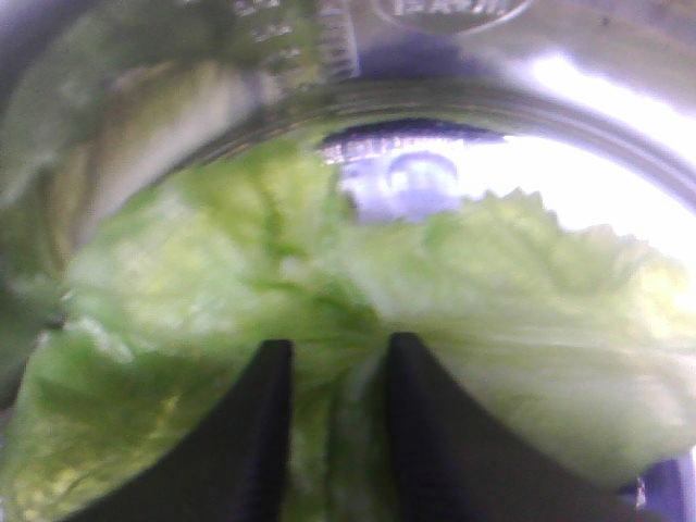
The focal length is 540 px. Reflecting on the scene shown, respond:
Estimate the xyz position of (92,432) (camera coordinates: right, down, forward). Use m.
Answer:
(-0.052, 0.042, 0.116)

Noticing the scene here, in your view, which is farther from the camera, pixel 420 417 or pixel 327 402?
pixel 327 402

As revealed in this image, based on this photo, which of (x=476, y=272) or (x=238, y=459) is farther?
(x=476, y=272)

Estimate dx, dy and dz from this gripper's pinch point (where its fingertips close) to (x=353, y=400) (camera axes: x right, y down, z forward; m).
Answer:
(0.004, 0.003, -0.010)

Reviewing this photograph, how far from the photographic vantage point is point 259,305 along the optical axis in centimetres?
11.5

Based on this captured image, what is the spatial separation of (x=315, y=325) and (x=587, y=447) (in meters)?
0.061

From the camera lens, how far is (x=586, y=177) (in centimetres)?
14.0

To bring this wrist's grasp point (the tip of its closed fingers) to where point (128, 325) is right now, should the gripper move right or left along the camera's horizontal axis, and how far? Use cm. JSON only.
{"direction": "left", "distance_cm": 4.3}

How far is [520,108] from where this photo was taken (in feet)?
0.443

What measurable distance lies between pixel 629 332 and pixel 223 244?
0.086 m

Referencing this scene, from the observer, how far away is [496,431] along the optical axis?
0.079 metres

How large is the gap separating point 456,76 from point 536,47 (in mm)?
19

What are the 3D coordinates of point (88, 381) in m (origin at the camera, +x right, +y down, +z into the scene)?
(-0.053, 0.031, 0.117)

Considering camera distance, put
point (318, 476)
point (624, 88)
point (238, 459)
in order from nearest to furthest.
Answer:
point (238, 459), point (318, 476), point (624, 88)

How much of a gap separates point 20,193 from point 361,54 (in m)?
0.085

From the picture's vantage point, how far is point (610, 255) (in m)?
0.114

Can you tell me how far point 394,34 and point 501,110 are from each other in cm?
3.4

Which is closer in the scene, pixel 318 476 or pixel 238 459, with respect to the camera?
pixel 238 459

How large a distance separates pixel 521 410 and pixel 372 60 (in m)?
0.087

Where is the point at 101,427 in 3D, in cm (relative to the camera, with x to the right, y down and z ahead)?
(-5.0, 4.1, 11.7)

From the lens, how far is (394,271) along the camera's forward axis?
113 mm

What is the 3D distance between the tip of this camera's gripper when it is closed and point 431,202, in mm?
50

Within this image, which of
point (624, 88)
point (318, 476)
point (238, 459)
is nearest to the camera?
point (238, 459)

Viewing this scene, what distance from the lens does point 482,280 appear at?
114mm

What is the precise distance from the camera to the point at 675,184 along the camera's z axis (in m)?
0.139

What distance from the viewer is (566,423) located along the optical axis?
111 millimetres

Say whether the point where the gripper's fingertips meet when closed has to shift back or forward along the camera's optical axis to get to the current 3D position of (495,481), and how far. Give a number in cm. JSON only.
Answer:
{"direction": "back", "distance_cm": 5.5}
